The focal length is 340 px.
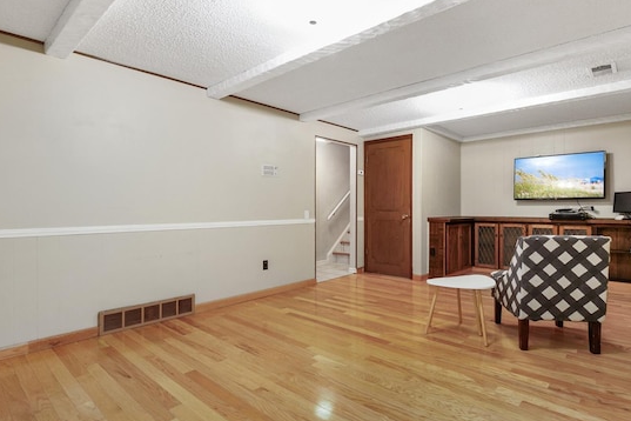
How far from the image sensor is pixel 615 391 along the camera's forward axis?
1.88 metres

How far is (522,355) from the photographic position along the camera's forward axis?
2389 mm

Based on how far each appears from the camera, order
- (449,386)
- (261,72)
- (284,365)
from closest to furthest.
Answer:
1. (449,386)
2. (284,365)
3. (261,72)

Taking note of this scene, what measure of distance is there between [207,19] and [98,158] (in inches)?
62.2

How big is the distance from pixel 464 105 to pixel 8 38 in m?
4.57

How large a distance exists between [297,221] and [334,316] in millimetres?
1683

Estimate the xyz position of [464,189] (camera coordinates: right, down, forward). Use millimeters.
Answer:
(2896, -393, 6399)

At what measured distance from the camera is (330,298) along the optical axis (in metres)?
4.17

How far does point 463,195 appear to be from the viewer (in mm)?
6413

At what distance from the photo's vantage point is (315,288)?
468cm

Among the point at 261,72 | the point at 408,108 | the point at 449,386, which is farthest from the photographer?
the point at 408,108

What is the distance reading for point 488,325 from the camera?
3.07 metres

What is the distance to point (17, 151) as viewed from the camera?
8.86ft

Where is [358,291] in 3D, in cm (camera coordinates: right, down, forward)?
(60, 109, 452)

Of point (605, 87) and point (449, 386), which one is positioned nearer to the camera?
point (449, 386)

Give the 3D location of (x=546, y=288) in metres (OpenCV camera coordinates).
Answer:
(1.71, 0.58, 2.39)

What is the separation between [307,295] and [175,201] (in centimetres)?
193

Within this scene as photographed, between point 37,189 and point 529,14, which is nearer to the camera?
point 529,14

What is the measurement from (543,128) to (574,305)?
13.1 feet

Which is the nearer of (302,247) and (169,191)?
(169,191)

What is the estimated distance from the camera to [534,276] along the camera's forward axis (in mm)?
2423

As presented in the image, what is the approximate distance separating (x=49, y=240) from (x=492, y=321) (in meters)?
3.96

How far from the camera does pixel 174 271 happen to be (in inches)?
139
